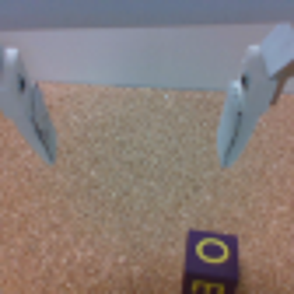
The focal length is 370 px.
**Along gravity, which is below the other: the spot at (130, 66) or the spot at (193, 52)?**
the spot at (130, 66)

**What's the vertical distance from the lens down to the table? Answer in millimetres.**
251 mm

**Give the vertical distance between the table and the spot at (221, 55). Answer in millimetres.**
45 mm

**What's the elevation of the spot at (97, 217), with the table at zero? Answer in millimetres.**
0 mm

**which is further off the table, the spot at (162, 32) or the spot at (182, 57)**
the spot at (162, 32)

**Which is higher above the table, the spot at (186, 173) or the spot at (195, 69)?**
the spot at (195, 69)

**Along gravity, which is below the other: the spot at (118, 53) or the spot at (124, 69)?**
the spot at (124, 69)

